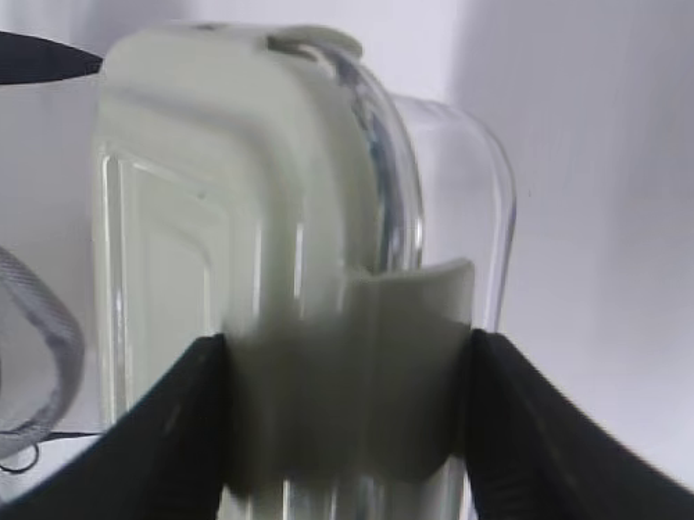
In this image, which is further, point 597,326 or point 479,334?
point 597,326

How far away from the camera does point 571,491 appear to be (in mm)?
73

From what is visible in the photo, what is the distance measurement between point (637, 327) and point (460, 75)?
11.7 cm

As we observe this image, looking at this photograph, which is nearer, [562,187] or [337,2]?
[562,187]

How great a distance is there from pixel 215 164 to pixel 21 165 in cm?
26.1

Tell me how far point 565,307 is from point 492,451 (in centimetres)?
15.2

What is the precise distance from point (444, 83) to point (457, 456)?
0.190 m

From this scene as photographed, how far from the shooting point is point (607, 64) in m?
0.225

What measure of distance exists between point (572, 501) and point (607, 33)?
193 millimetres

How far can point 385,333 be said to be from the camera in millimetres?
98

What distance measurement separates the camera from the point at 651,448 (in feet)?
0.735

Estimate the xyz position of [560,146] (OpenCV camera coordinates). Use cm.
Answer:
(7.5, -4.0, 24.0)

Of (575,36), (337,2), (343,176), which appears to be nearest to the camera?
(343,176)

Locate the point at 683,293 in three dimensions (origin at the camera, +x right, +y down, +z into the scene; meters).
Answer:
(0.105, 0.010, 0.213)

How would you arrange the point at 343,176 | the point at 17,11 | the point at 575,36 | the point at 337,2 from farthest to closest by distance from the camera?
the point at 17,11
the point at 337,2
the point at 575,36
the point at 343,176

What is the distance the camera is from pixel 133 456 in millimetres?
81

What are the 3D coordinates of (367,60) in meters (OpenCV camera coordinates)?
(0.009, -0.090, 0.304)

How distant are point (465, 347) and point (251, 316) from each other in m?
0.035

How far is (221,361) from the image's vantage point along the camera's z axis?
0.356 feet

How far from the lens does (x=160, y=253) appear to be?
13.5 cm

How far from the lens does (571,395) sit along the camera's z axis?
0.798 ft

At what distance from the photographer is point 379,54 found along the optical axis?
0.299m

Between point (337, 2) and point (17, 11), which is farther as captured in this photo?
point (17, 11)
